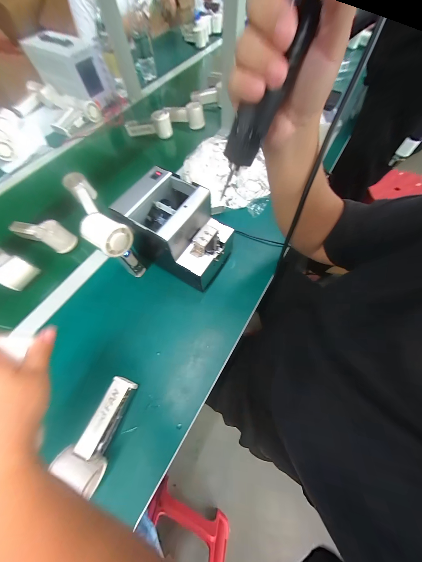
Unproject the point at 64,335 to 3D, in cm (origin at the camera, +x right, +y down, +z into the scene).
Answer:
(-26.6, 10.0, 33.6)

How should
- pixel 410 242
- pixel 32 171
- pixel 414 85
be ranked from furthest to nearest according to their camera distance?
pixel 32 171 → pixel 414 85 → pixel 410 242

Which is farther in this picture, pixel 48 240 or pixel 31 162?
pixel 31 162

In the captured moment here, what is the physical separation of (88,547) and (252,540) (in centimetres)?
102.9

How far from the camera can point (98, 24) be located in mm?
602

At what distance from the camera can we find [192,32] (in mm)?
892

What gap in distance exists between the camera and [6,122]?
0.617m

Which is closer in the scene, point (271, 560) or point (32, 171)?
point (32, 171)

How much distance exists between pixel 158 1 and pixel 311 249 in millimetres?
1387

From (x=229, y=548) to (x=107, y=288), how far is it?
1.082 meters

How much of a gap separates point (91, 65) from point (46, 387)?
941 millimetres

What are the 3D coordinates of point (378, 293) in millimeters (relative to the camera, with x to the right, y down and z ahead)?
(290, 21, 321)

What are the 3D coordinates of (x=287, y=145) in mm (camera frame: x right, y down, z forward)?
(83, -147, 201)

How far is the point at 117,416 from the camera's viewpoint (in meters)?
0.292

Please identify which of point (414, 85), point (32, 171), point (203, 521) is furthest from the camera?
point (203, 521)

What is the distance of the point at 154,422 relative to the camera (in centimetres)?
30.8

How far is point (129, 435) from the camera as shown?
301mm

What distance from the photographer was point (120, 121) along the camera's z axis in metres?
0.696

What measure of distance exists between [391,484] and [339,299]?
0.847 ft

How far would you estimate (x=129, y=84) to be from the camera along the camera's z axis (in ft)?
2.381

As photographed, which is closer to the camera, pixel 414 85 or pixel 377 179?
pixel 414 85

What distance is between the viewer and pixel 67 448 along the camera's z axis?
265 millimetres

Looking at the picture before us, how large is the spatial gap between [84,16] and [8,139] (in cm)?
71.8
